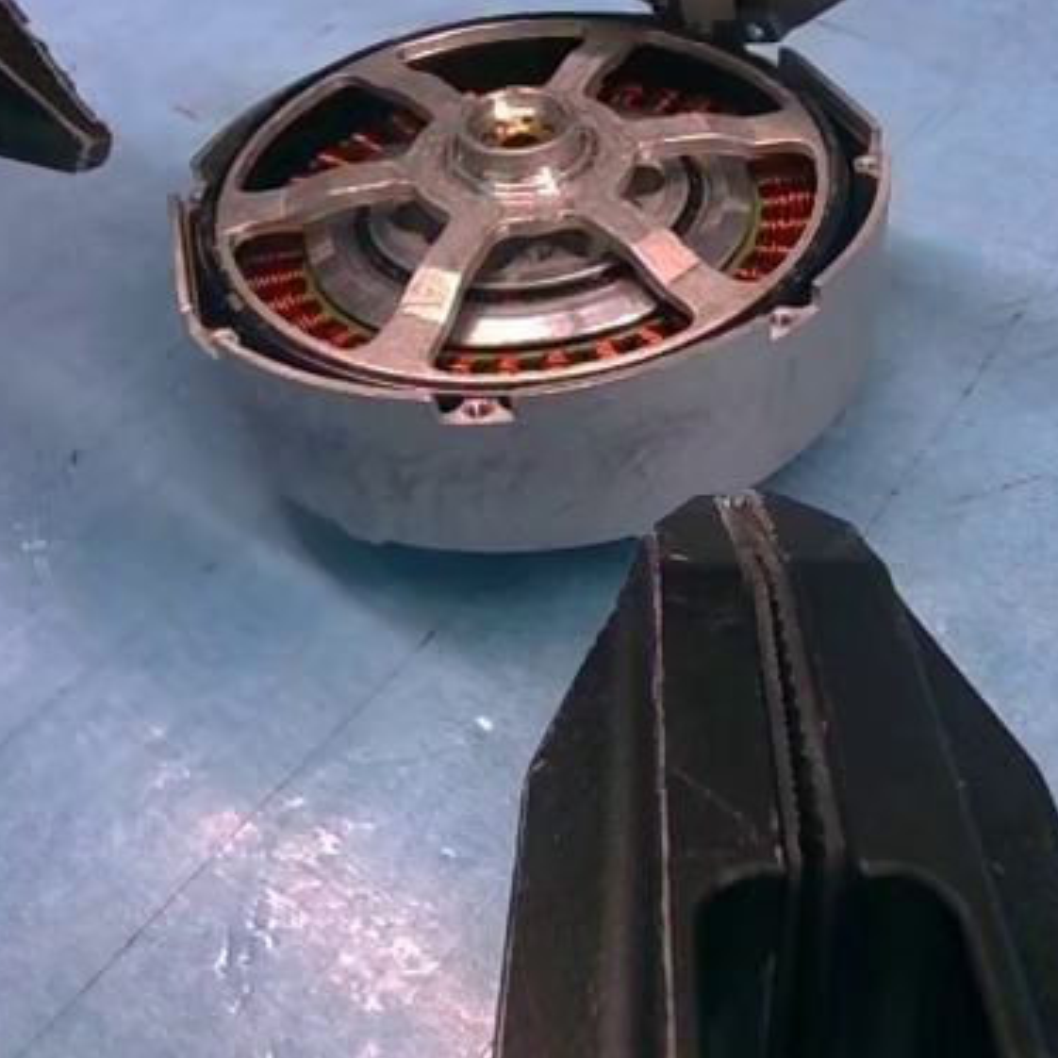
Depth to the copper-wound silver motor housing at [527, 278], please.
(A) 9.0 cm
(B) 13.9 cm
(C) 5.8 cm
B
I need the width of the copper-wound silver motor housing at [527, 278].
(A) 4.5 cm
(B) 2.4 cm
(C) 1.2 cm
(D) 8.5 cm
D
